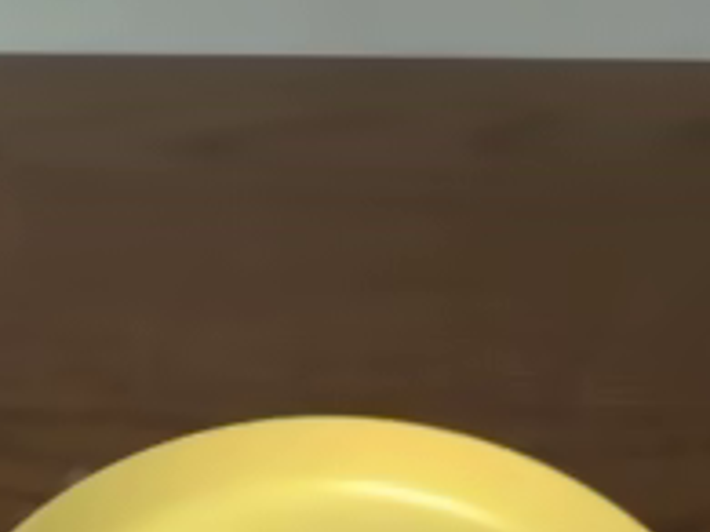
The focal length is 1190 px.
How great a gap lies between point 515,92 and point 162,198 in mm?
190

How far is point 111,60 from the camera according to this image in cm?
63.3

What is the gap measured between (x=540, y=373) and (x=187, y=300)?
132mm

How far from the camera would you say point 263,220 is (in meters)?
0.488

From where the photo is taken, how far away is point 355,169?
1.719ft

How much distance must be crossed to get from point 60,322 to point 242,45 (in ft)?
0.816

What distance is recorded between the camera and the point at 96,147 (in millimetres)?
545

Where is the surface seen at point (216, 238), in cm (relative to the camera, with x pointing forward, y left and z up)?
(47.7, 5.7, 1.1)

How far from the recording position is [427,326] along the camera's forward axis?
42.5 cm

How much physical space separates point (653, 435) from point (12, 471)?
0.198 metres

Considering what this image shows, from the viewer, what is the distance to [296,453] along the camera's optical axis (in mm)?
333

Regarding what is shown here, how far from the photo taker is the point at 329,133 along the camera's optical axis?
1.824ft

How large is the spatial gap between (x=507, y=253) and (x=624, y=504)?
137 mm

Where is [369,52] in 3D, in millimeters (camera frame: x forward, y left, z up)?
(625, -6, 113)

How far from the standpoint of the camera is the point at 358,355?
0.410 metres

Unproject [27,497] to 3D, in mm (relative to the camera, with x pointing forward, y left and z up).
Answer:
(353, 99, -69)

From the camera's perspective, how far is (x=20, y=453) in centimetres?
36.9

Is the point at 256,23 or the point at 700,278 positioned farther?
the point at 256,23

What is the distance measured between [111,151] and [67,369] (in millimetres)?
166
